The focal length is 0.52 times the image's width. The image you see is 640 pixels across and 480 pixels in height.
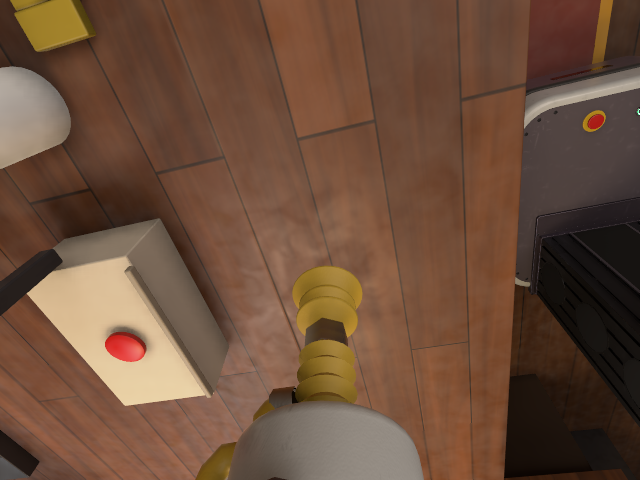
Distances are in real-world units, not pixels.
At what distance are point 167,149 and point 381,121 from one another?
22.1cm

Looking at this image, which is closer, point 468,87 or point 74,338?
point 468,87

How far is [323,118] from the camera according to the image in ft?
1.11

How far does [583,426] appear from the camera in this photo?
183.4 cm

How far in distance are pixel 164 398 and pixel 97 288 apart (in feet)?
0.61

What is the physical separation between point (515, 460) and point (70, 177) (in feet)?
5.58

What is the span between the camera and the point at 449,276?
0.43 metres

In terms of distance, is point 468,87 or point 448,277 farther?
point 448,277

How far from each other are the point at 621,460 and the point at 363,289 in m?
2.15

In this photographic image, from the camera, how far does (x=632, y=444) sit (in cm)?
190.8

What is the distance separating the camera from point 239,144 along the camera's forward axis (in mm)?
355

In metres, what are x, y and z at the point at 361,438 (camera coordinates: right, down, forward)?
(0.007, 0.035, 0.061)

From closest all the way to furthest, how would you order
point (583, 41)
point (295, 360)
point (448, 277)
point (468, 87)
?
1. point (468, 87)
2. point (448, 277)
3. point (295, 360)
4. point (583, 41)

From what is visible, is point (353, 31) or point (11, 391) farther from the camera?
point (11, 391)

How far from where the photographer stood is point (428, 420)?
23.43 inches

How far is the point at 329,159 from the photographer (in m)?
0.36

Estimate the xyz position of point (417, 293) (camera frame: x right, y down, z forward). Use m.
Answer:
(0.127, 0.070, 0.450)

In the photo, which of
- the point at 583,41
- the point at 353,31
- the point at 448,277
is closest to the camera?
the point at 353,31

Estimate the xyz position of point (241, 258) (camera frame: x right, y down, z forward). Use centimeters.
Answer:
(-9.7, 2.3, 43.0)

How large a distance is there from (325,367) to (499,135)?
1.109 ft

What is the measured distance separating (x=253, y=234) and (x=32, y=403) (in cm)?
54.8

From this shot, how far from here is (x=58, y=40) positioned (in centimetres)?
29.9

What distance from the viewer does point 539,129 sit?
2.659ft
